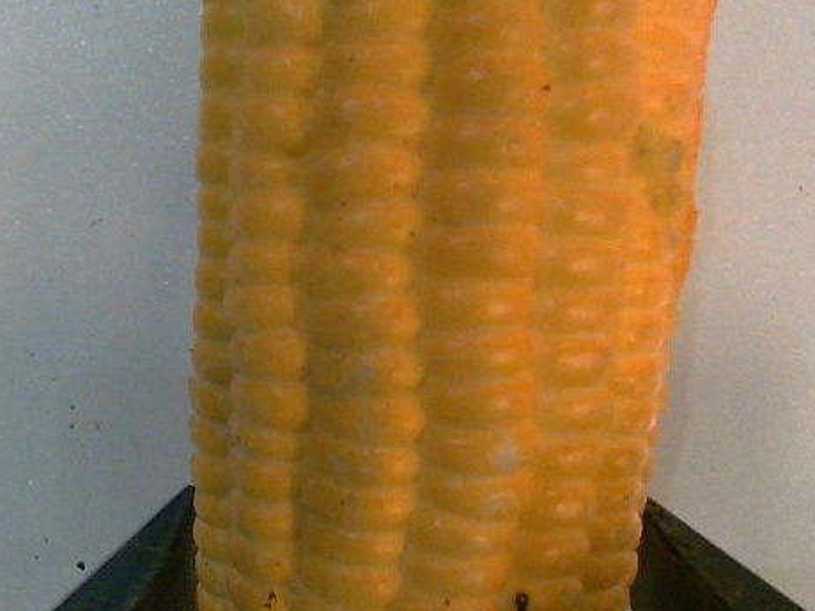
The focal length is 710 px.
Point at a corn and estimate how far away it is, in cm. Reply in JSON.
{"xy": [443, 353], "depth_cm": 5.6}
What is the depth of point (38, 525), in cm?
11.0
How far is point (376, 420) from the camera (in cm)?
5.7
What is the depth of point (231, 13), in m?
0.061
